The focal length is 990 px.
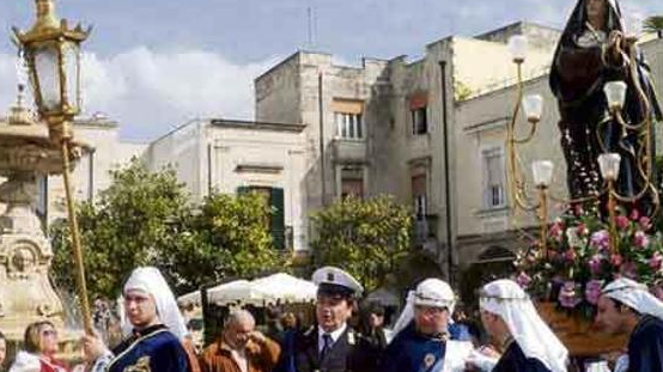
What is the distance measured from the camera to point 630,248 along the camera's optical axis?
8.67 metres

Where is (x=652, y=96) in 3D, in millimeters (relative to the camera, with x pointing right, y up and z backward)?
(3323, 928, -10572)

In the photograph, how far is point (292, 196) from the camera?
128 ft

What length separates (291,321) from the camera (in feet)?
55.0

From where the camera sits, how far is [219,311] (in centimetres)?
2725

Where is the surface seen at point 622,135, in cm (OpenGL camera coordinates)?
(291, 50, -1019)

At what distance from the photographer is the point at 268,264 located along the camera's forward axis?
3248 centimetres

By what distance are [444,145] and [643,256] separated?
28811 mm

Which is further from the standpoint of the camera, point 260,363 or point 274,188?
point 274,188

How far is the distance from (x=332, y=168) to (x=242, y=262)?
884cm

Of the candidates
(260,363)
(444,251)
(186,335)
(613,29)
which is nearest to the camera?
(186,335)

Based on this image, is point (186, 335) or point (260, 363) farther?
point (260, 363)

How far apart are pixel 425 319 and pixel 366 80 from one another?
3393 cm

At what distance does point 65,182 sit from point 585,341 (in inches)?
174

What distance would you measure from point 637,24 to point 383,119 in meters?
29.4

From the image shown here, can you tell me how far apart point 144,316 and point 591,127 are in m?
6.18

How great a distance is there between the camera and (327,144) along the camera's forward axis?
3937 cm

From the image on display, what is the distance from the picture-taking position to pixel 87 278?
3074 centimetres

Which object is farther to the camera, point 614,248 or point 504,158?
point 504,158

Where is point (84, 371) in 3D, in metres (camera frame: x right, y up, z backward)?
(-1.72, -1.29, -6.78)

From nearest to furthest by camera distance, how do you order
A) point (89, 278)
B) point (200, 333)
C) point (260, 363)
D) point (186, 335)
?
point (186, 335), point (260, 363), point (200, 333), point (89, 278)

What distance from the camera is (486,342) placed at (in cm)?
842

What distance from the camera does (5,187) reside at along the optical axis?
40.4ft
